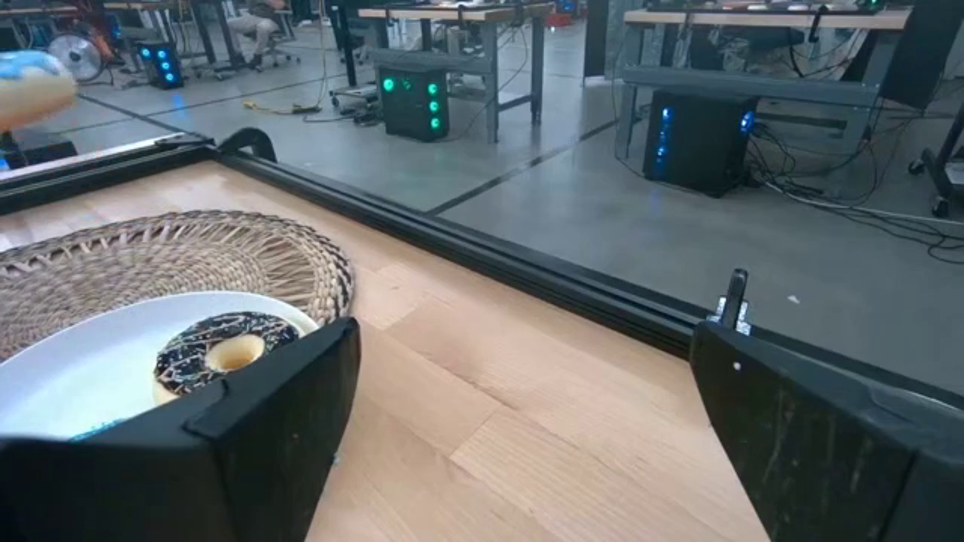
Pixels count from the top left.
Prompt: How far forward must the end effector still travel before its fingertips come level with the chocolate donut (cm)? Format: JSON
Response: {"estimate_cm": 15.6}

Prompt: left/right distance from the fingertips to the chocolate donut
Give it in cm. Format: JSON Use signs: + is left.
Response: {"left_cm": 16.0}

